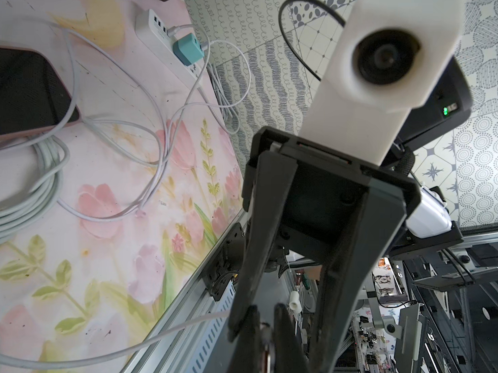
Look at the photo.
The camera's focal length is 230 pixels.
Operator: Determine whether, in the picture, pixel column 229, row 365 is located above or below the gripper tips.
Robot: Pixel column 229, row 365 appears below the gripper tips in the picture.
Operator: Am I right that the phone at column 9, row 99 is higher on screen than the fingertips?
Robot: Yes.
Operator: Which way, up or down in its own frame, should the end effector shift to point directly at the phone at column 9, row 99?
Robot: You'd move up.
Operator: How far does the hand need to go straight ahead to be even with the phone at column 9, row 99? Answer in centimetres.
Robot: Looks like 15.4 centimetres.
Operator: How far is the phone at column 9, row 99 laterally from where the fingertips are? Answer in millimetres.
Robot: Approximately 232 millimetres to the left.
